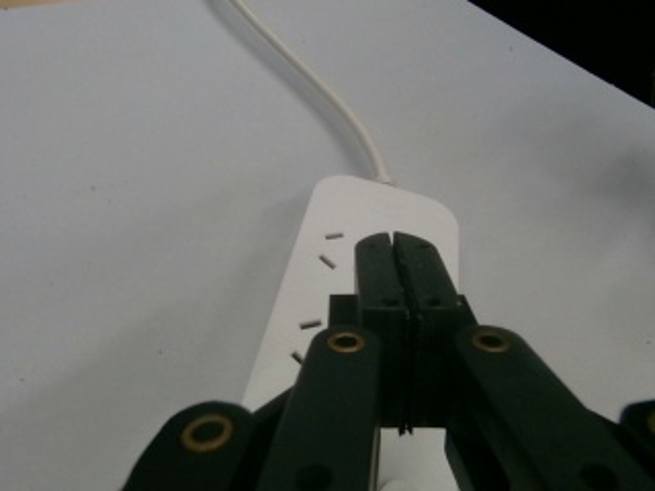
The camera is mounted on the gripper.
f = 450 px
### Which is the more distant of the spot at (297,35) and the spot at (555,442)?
The spot at (297,35) sits farther back.

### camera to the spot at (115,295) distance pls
Approximately 18 centimetres.

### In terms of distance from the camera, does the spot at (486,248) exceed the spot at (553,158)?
no

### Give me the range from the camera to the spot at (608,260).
Its depth is about 24 centimetres.

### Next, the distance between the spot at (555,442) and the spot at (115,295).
~17 centimetres

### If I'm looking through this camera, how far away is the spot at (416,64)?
It's 35 centimetres away.

